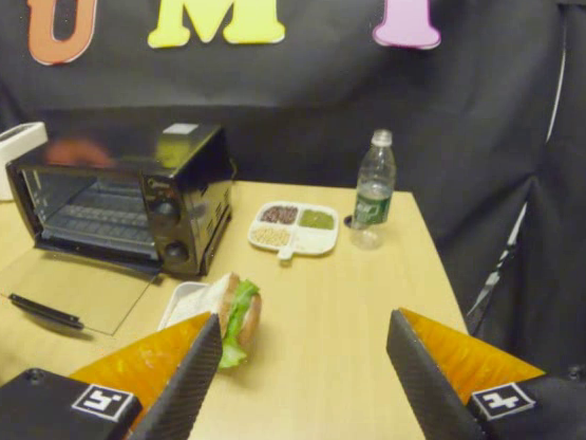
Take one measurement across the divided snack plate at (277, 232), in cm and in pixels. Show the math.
Physical size ≈ 16.0 cm
Opposite edges: (249, 227), (337, 234)
Apparent size = √((337 - 249)² + (234 - 227)²) = 88 px
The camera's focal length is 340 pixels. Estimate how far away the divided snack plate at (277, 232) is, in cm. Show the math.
Depth = focal length · physical size / apparent size = 340 · 16.0 / 88 = 61.8 cm
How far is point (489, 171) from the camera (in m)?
0.759
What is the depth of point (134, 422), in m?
0.062
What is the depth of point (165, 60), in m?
0.750
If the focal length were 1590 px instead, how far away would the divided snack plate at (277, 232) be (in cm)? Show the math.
Depth = focal length · physical size / apparent size = 1590 · 16.0 / 88 = 289.1 cm
